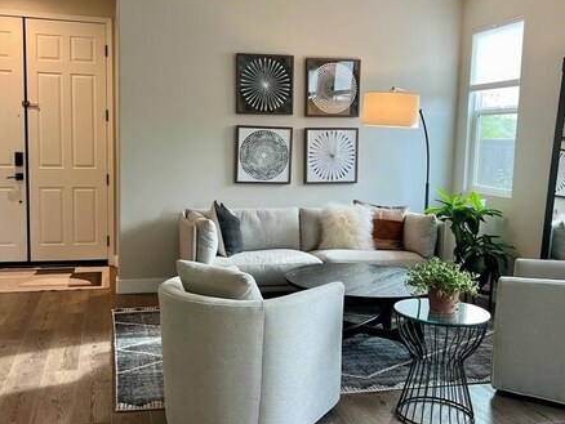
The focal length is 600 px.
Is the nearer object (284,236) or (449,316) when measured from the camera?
(449,316)

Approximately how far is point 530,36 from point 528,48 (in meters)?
0.09

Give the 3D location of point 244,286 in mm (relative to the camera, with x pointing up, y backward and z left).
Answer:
(-306, -2465, 156)

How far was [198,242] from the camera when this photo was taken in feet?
14.3

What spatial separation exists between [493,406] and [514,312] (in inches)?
19.4

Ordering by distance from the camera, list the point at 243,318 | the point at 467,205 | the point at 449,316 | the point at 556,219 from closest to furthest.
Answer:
the point at 243,318 < the point at 449,316 < the point at 556,219 < the point at 467,205

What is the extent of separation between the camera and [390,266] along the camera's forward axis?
14.6 ft

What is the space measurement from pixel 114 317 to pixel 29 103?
2548 mm

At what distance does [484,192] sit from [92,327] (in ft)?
11.5

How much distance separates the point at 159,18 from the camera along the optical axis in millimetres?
4858

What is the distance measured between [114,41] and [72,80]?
1.81 feet

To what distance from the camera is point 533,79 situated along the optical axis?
4716mm

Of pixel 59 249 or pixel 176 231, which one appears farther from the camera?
pixel 59 249

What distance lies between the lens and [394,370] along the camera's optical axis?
11.6 feet

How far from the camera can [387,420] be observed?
9.54 feet

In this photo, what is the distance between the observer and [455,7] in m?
5.58

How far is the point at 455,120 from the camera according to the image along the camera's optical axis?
5.71 metres

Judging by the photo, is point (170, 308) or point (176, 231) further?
point (176, 231)

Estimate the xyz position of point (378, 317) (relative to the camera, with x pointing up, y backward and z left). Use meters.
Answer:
(-0.67, -3.80, -0.61)

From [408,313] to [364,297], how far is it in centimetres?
51

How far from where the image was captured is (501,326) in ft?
10.2

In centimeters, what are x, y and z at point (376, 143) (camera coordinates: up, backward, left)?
(64, -557, -87)

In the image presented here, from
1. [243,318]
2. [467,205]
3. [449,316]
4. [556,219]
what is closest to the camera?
[243,318]
